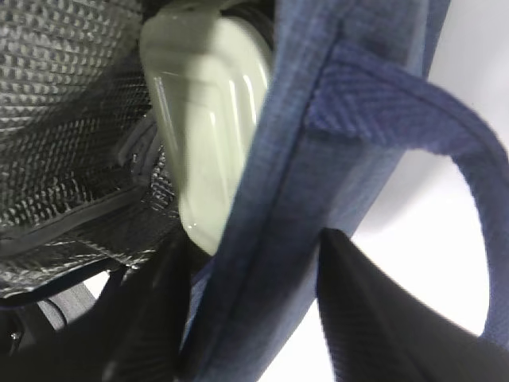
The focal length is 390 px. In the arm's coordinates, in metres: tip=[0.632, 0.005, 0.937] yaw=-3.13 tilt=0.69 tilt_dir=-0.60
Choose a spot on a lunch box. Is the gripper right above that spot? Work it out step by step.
Lunch box: pixel (207, 119)
Where the gripper would land: (378, 208)
Error right in the picture ≈ -0.042 m
Error up in the picture ≈ 0.047 m
Picture right, in the arm's axes = (cos(yaw), sin(yaw)) = (cos(-3.13), sin(-3.13)) = (-1.000, -0.012)
Picture up, in the arm's axes = (-sin(yaw), cos(yaw)) = (0.012, -1.000)
Move = error right * picture right + error up * picture up = -0.042 * (-1.000, -0.012) + 0.047 * (0.012, -1.000) = (0.043, -0.046) m
Goal = tip + move = (0.632, 0.005) + (0.043, -0.046) = (0.675, -0.041) m
Distance to move = sqrt(0.043^2 + (-0.046)^2) = 0.063 m
Lined up (within 0.02 m)? 0.063 >= 0.02, so no
